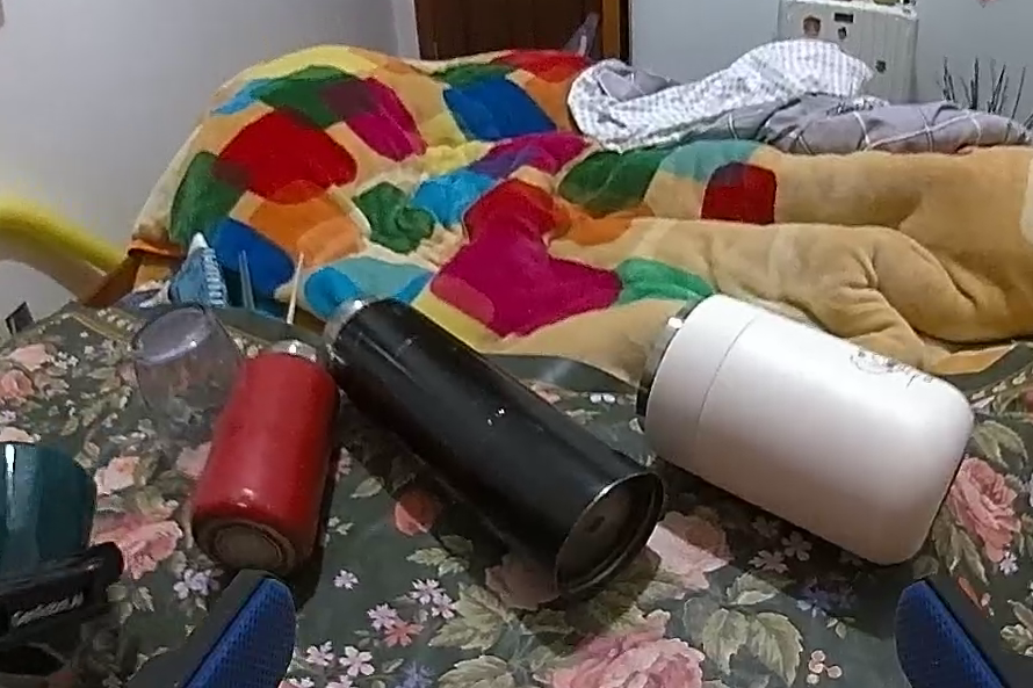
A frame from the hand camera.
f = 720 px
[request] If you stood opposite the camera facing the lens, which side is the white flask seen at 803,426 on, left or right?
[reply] Left
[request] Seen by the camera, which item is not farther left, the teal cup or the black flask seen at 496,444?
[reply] The black flask
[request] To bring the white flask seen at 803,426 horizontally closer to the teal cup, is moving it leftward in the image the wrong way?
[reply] No
